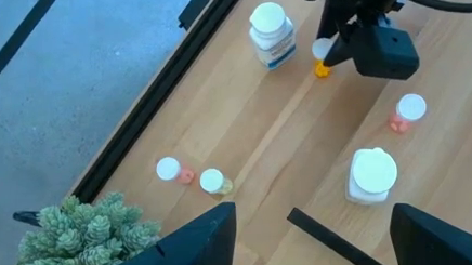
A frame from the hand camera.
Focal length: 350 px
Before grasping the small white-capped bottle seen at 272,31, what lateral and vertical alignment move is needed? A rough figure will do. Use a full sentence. Depth aside, aligning with the small white-capped bottle seen at 272,31 needs a move of 2 centimeters left and 6 centimeters up.
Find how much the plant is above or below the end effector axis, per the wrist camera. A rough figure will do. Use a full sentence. In the wrist view, the vertical jog that puts the tool tip in line with the plant is 12 centimeters down.
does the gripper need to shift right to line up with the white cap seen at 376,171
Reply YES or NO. YES
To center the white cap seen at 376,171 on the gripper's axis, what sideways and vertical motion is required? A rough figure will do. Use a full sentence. To center the white cap seen at 376,171 on the tool axis, the gripper moves 7 centimeters right and 6 centimeters down.
